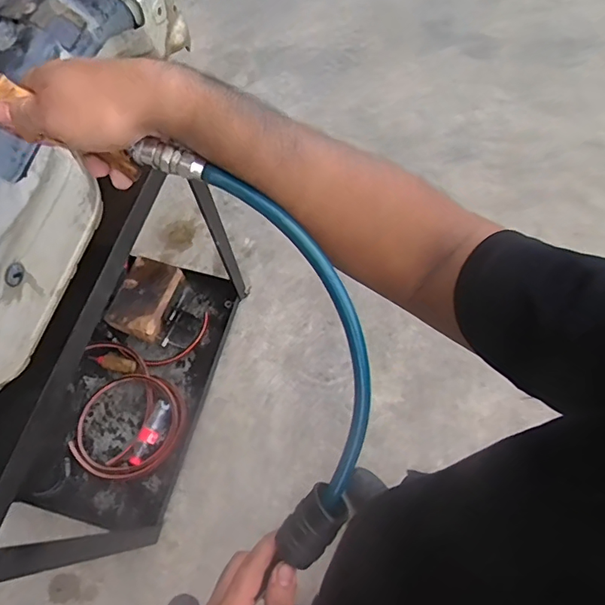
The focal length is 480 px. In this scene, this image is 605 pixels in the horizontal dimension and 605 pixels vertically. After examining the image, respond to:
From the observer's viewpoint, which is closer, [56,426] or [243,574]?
[243,574]

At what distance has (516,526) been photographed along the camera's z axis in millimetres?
561

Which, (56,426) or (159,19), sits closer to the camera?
(159,19)

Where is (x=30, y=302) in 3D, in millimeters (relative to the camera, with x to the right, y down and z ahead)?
(-364, 1, 644)

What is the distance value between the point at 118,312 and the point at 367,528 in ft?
3.663

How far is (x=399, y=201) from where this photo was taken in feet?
1.142

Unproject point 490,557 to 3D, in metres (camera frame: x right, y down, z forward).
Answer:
(0.225, 0.305, 0.576)

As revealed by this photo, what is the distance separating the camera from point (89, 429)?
1.435m

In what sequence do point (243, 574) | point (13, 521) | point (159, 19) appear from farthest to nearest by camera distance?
point (13, 521) → point (159, 19) → point (243, 574)

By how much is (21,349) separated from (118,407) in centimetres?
86.9

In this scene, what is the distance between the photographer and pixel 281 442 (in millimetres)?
1525

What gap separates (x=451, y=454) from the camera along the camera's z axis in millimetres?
1542

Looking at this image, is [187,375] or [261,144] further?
[187,375]

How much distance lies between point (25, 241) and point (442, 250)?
0.514 meters

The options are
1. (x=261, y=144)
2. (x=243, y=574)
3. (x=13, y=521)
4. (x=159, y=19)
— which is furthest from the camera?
(x=13, y=521)

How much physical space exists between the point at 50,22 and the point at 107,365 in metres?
0.982

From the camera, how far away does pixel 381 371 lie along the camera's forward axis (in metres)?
1.657

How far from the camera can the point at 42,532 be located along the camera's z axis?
1.368 metres

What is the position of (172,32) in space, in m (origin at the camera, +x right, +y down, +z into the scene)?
(-0.238, -0.494, 0.880)

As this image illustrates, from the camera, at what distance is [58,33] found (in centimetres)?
73.1

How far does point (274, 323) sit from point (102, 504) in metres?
0.740

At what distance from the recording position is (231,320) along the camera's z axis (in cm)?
161.2

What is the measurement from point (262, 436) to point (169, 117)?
1319 millimetres
